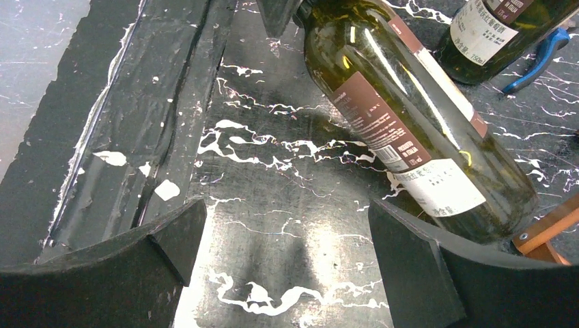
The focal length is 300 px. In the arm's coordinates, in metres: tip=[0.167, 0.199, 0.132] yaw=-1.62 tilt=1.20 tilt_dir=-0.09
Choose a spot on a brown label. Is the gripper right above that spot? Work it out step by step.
Brown label: pixel (369, 114)
Going straight down, the gripper lands at: (272, 232)
Error right in the image ≈ 0.062 m
Error up in the image ≈ 0.069 m
Image right, in the arm's axes = (cos(yaw), sin(yaw)) = (cos(-1.62), sin(-1.62)) = (-0.049, -0.999)
Image up, in the arm's axes = (-sin(yaw), cos(yaw)) = (0.999, -0.049)
Move = error right · image right + error up · image up = 0.062 · (-0.049, -0.999) + 0.069 · (0.999, -0.049) = (0.066, -0.065) m
New position = tip + move = (0.167, 0.199) + (0.066, -0.065) = (0.233, 0.134) m
Distance to move = √(0.066² + (-0.065)²) = 0.093 m
Lined up (within 0.02 m)? 0.093 ≥ 0.02, so no
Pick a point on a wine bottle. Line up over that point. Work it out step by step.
Wine bottle: pixel (379, 75)
Going straight down, the gripper lands at: (272, 232)
Error right in the image ≈ 0.063 m
Error up in the image ≈ 0.087 m
Image right, in the arm's axes = (cos(yaw), sin(yaw)) = (cos(-1.62), sin(-1.62)) = (-0.049, -0.999)
Image up, in the arm's axes = (-sin(yaw), cos(yaw)) = (0.999, -0.049)
Move = error right · image right + error up · image up = 0.063 · (-0.049, -0.999) + 0.087 · (0.999, -0.049) = (0.084, -0.067) m
New position = tip + move = (0.167, 0.199) + (0.084, -0.067) = (0.251, 0.132) m
Distance to move = √(0.084² + (-0.067)²) = 0.107 m
Lined up already (within 0.02 m)? 0.107 ≥ 0.02, so no
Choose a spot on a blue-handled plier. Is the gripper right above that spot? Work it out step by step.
Blue-handled plier: pixel (556, 41)
Going straight down, the gripper lands at: (272, 232)
Error right in the image ≈ 0.321 m
Error up in the image ≈ 0.209 m
Image right, in the arm's axes = (cos(yaw), sin(yaw)) = (cos(-1.62), sin(-1.62)) = (-0.049, -0.999)
Image up, in the arm's axes = (-sin(yaw), cos(yaw)) = (0.999, -0.049)
Move = error right · image right + error up · image up = 0.321 · (-0.049, -0.999) + 0.209 · (0.999, -0.049) = (0.193, -0.331) m
New position = tip + move = (0.167, 0.199) + (0.193, -0.331) = (0.360, -0.132) m
Distance to move = √(0.193² + (-0.331)²) = 0.383 m
Lined up (within 0.02 m)? 0.383 ≥ 0.02, so no
